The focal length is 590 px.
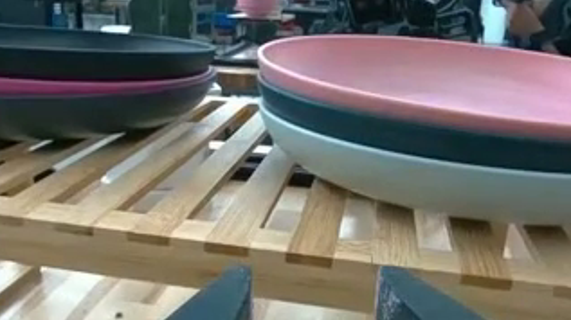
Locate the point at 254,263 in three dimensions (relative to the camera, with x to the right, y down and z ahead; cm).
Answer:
(-1.0, 3.3, 18.6)

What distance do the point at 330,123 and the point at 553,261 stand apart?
0.281 feet

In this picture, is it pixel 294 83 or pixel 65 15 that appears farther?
pixel 65 15

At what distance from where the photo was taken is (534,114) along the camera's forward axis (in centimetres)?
31.0

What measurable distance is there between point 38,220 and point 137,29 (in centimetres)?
47.7

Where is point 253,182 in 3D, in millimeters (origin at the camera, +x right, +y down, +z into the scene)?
(-14, 10, 244)

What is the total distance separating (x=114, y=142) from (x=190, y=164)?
0.141 feet

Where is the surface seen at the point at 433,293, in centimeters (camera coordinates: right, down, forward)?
(2.3, 2.1, 9.1)

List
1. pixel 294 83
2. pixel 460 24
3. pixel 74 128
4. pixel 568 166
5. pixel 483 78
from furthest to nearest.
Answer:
pixel 460 24 > pixel 483 78 > pixel 74 128 > pixel 294 83 > pixel 568 166

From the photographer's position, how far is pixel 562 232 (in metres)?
0.21

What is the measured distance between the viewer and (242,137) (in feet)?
1.09

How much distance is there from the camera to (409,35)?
59.4 centimetres

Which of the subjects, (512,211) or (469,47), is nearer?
(512,211)

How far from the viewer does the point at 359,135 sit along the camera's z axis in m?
0.20

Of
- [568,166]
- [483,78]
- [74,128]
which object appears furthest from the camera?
[483,78]

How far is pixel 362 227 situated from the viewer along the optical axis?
0.21 m

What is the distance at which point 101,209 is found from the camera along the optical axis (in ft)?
0.69

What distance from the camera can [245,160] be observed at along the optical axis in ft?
0.92

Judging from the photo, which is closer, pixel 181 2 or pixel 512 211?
pixel 512 211

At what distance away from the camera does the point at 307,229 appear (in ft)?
0.66

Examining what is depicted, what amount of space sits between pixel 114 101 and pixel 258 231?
0.314ft

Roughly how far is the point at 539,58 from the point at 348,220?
7.44 inches

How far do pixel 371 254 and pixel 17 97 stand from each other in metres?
0.15
